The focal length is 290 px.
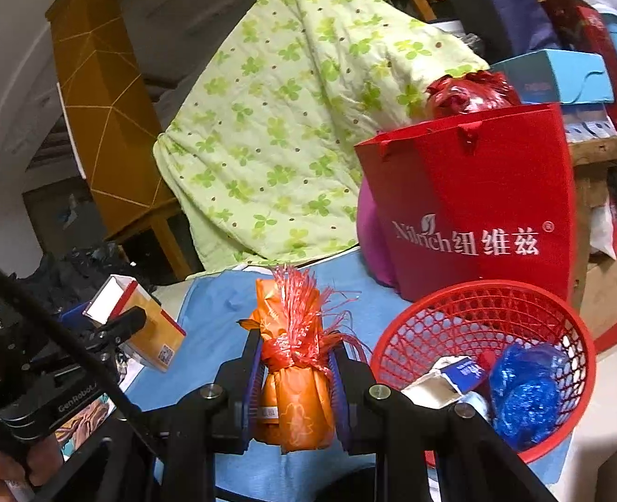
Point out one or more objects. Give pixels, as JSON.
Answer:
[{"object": "red mesh basket", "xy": [566, 343]}]

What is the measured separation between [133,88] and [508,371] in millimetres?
1837

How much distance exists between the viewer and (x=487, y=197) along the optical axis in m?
0.287

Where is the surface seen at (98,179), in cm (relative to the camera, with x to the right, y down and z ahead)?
(-109.3, -39.0, 116.8)

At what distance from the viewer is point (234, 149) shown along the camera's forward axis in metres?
1.230

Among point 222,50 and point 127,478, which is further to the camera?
point 222,50

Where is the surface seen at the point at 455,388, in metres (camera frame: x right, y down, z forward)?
(0.137, 0.124, 0.215)

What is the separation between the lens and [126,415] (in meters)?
0.057

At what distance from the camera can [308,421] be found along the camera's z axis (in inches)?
3.67

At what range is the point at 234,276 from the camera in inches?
39.13

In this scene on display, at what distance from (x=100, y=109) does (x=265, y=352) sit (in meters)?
1.572

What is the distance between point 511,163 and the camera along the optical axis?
0.804ft

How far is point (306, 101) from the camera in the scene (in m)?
1.105

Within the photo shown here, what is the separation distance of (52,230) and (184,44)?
3447mm

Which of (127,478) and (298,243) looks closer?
(127,478)

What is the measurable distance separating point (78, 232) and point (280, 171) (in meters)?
4.283

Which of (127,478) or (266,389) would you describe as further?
(266,389)

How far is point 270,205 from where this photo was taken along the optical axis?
4.039ft
